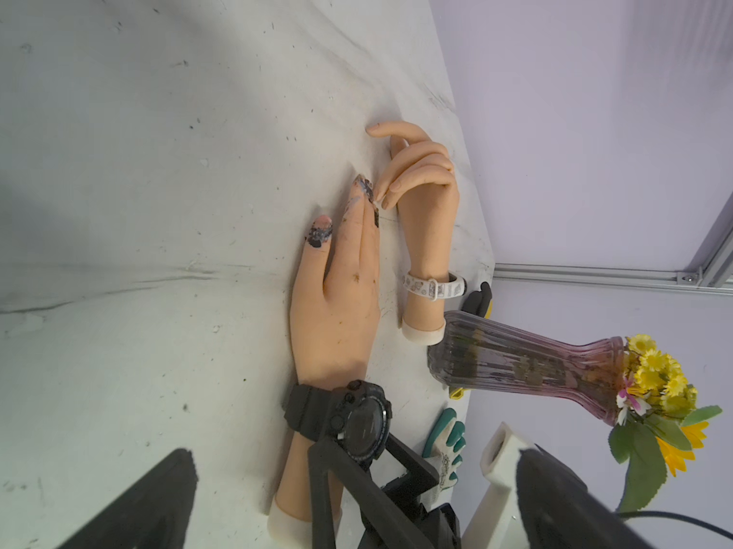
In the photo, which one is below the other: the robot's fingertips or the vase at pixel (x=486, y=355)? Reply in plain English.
In the photo, the robot's fingertips are below the vase at pixel (x=486, y=355).
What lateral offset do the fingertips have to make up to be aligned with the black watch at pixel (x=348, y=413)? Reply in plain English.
With respect to the gripper tips, the lateral displacement of the black watch at pixel (x=348, y=413) is 0.6 centimeters to the left.
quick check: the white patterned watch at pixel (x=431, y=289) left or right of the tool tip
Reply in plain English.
To line up with the white patterned watch at pixel (x=431, y=289), the gripper must shift right.
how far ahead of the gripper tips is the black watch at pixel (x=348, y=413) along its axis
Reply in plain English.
The approach-axis offset between the TCP and the black watch at pixel (x=348, y=413) is 8.7 centimeters.
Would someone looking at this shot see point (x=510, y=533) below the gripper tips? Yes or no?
Yes.
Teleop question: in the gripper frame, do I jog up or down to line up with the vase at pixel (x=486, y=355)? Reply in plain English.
In gripper coordinates, the vertical direction toward the vase at pixel (x=486, y=355) is down.
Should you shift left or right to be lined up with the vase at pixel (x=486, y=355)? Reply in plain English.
Measured against the claw, the vase at pixel (x=486, y=355) lies right.
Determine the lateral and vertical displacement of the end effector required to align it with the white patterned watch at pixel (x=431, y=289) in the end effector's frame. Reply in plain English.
In the end effector's frame, pointing the fingers straight at the white patterned watch at pixel (x=431, y=289) calls for a shift of 7.2 centimeters to the right and 6.1 centimeters down.
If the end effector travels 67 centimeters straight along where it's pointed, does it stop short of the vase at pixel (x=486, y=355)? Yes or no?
no
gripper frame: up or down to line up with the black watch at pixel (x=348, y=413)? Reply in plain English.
For pointing at the black watch at pixel (x=348, y=413), the required vertical shift in the gripper frame is down.
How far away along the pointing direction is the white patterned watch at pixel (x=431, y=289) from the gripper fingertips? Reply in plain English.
The along-axis distance from the fingertips to the white patterned watch at pixel (x=431, y=289) works out to 22.1 centimeters.
